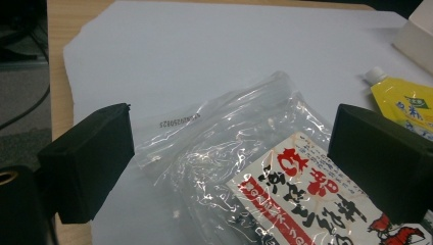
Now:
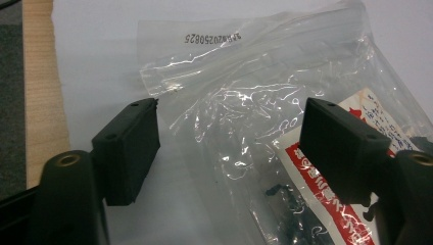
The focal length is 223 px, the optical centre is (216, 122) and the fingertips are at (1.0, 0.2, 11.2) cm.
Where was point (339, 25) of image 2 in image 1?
[270, 92]
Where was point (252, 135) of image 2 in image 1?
[212, 181]
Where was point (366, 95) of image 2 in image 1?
[298, 136]
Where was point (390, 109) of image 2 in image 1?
[320, 143]
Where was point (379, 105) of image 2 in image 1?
[310, 142]
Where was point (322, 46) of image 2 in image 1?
[259, 110]
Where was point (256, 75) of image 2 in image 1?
[211, 139]
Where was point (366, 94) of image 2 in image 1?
[298, 136]
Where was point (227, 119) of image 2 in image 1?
[192, 173]
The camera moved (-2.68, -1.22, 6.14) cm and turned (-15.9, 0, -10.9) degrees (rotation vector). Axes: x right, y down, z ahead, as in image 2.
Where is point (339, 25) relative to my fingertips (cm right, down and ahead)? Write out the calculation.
Same point in image 1: (270, 92)
Lens distortion: small
Corrected for the turn = (270, 92) rotated by (15.9, 0, 10.9) degrees = (285, 37)
Shift in x = 285 - 339 = -54 px
Pixels from centre = 285 - 216 = 69 px
Depth = (focal length * move right - pixels from centre * move ahead) / shift = (223 * (-2.68) - 69 * 6.14) / (-54) = (-597.64 - 423.66) / (-54) = -1021.3 / (-54) = 18.9 cm
Right of the camera ≈ 10.6 cm
Down from the camera ≈ -8.4 cm
Offset = (right, down, depth) - fingertips = (10.6, -8.4, 18.9) - (1.0, 0.2, 11.2) = (9.6, -8.6, 7.7) cm
Between the fingers? no
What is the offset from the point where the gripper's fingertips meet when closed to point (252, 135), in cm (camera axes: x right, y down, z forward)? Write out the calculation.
Same point in image 1: (212, 181)
Lens distortion: small
Corrected for the turn = (212, 181) rotated by (15.9, 0, 10.9) degrees = (207, 116)
Shift in x = 207 - 252 = -45 px
Pixels from centre = 207 - 216 = -9 px
Depth = (focal length * move right - pixels from centre * move ahead) / shift = (223 * (-2.68) - (-9) * 6.14) / (-45) = (-597.64 - (-55.26)) / (-45) = -542.38 / (-45) = 12.1 cm
Right of the camera = (x - centre x) * depth / focal length = (252 - 216) * 12.1 / 223 = 2.0 cm
Down from the camera = (y - centre y) * depth / focal length = (135 - 122) * 12.1 / 223 = 0.7 cm
Offset = (right, down, depth) - fingertips = (2.0, 0.7, 12.1) - (1.0, 0.2, 11.2) = (1.0, 0.5, 0.9) cm
Between the fingers? maybe
